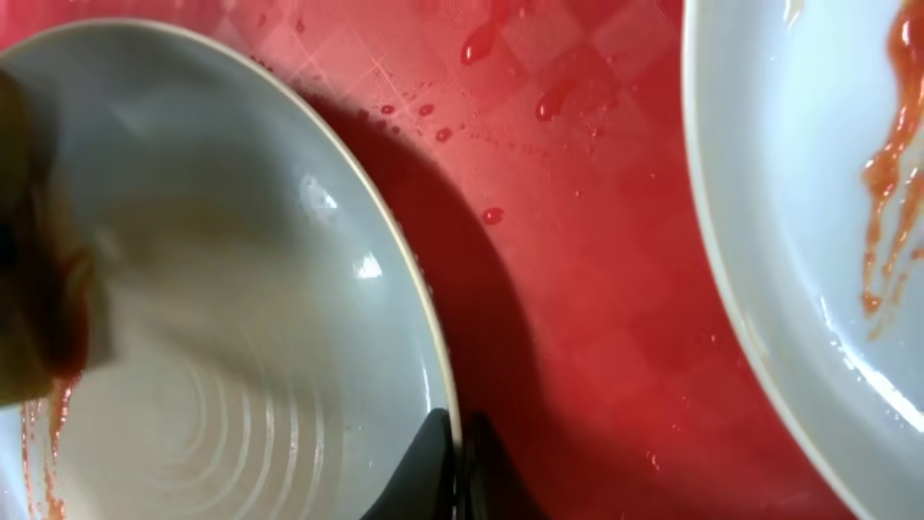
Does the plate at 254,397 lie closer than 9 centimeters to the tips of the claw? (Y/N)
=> Y.
